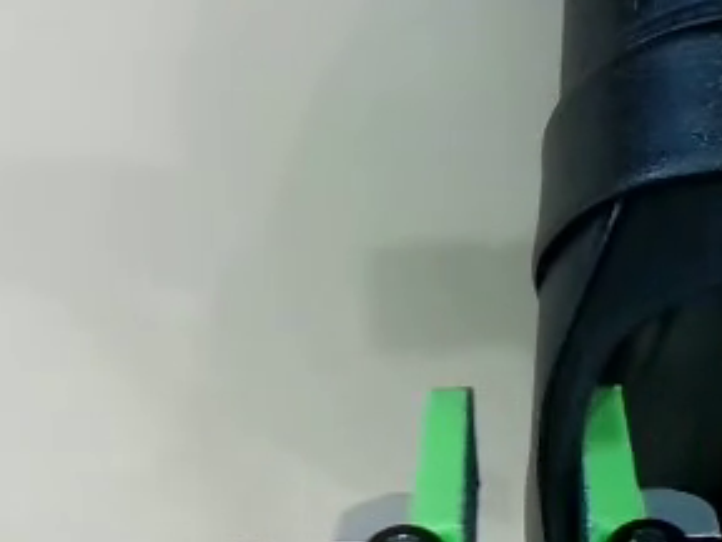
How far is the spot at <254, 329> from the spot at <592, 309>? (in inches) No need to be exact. Estimated: 5 in.
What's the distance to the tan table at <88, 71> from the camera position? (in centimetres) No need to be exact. I'd say 22 cm.
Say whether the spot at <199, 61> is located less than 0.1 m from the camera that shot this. no
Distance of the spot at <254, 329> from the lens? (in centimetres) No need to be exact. Depth: 24 cm.
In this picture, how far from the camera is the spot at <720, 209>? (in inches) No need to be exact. I'd say 4 in.
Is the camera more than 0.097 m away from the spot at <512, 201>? yes
